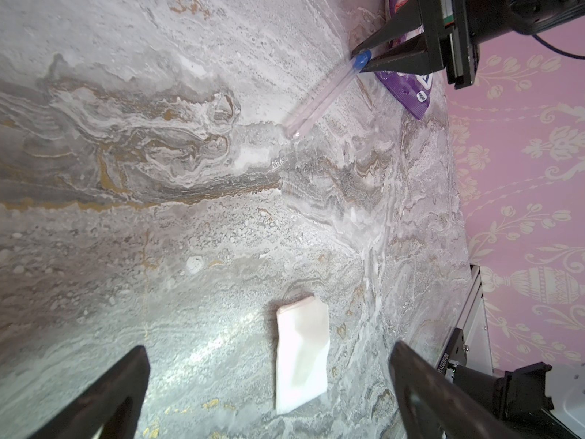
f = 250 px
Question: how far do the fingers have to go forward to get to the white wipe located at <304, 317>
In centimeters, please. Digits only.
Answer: 7.9

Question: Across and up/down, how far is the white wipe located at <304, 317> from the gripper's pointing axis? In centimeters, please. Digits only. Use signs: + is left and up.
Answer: (-2.7, -6.9)

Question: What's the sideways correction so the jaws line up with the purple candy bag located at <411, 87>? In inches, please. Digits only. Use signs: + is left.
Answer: -7.6

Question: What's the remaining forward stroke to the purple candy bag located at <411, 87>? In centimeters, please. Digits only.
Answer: 31.2

